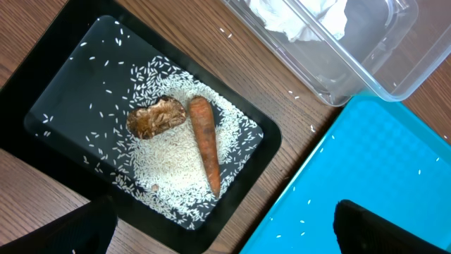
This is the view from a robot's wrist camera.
The lateral offset of the black tray at (77, 92) from the gripper fingertips is 7 inches left.
The carrot at (204, 144) lies to the gripper's left.
Moving straight along its axis, the tool tip reaches the level of the carrot at (204, 144) after 6 inches.
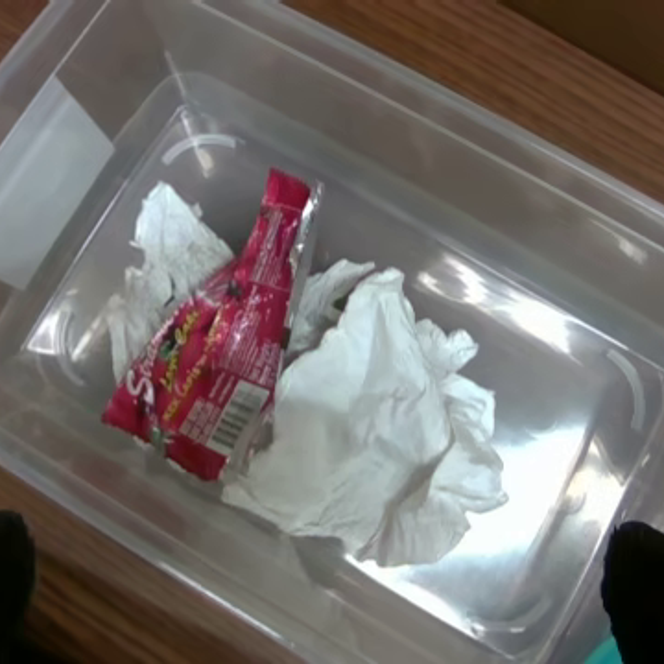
The lateral offset of the crumpled tissue from the gripper fingertips is 1 inch right.
The red wrapper lies to the gripper's left.
Moving straight along its axis, the tool tip reaches the level of the red wrapper after 7 inches.
